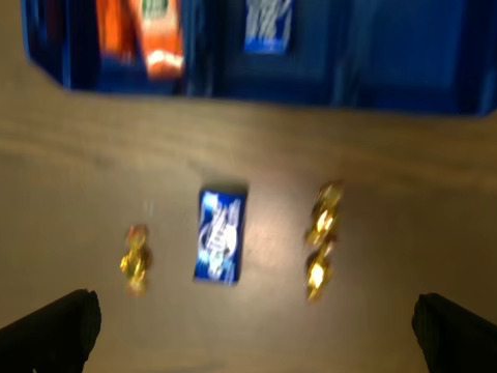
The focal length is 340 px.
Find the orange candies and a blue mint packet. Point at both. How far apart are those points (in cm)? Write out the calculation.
Orange candies: at (143, 30), depth ~ 24.0 cm
Blue mint packet: at (267, 25), depth ~ 24.7 cm
Offset in the image plane ~ 8.9 cm
Depth offset = 24.7 - 24.0 = 0.7 cm
Total distance = sqrt(offset in the image plane**2 + depth offset**2) = sqrt(8.9**2 + 0.7**2) = 8.9 cm
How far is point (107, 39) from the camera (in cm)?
24.2
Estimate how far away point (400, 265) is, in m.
0.299
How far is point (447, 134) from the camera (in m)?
0.280
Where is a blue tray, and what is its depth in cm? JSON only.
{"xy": [398, 98], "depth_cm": 26.0}
